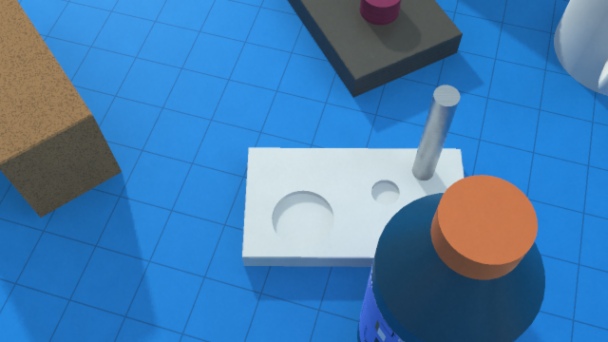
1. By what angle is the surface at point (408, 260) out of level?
58 deg
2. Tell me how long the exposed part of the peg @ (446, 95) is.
6.9 cm
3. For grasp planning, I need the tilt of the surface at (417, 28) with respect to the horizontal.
0 deg
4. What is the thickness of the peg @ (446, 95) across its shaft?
1.2 cm
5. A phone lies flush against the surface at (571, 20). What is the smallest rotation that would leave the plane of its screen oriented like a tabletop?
90 deg
